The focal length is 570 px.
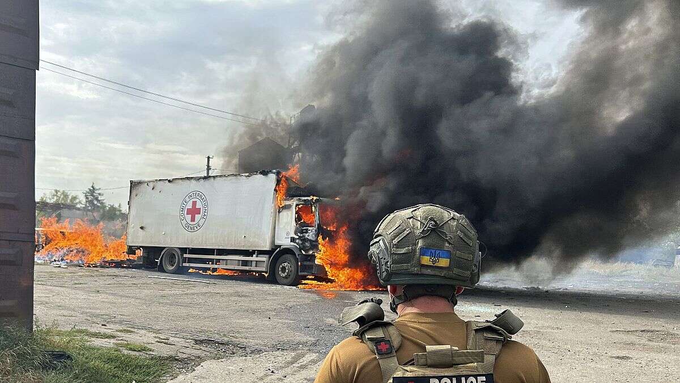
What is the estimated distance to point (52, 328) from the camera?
6.27 metres

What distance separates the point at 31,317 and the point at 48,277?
12.7 meters

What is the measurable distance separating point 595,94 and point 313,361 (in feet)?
46.6

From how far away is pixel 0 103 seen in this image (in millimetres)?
5008

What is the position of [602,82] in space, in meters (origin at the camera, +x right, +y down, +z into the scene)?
(7.87, -3.27, 17.25)

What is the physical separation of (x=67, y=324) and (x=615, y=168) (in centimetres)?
1425

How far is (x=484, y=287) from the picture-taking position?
1859 cm

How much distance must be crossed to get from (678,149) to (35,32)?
1583 centimetres

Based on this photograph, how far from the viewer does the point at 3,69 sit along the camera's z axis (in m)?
5.06

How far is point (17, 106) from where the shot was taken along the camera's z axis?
16.8 feet

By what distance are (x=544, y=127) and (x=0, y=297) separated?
1489 centimetres

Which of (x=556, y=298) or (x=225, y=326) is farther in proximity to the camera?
(x=556, y=298)

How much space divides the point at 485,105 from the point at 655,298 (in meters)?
7.23

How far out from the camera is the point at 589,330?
9367 millimetres

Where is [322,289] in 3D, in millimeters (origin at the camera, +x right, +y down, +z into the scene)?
(-481, 2643, 15484)

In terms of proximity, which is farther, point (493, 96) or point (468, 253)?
point (493, 96)

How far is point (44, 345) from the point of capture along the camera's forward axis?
5195 mm

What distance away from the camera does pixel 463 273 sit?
1.93 m

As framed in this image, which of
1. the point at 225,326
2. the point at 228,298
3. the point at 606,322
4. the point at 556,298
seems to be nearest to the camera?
the point at 225,326

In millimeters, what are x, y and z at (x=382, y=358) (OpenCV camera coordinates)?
(124, 484, 1668)

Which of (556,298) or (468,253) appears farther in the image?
(556,298)

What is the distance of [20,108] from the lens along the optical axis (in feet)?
16.8

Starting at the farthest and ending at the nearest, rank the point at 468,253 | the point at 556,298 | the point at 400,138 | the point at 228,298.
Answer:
the point at 400,138 > the point at 556,298 > the point at 228,298 > the point at 468,253
